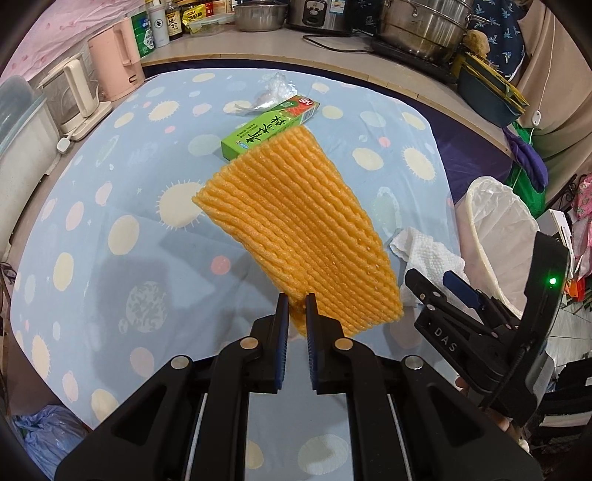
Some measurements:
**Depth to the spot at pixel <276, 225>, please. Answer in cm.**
roughly 10.7 cm

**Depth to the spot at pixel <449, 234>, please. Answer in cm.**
roughly 25.3 cm

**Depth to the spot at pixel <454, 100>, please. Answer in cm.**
roughly 40.2 cm

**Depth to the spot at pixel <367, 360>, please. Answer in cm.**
roughly 6.5 cm

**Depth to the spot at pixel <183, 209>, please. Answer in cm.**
roughly 22.5 cm

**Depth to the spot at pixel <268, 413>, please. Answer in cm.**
roughly 15.0 cm

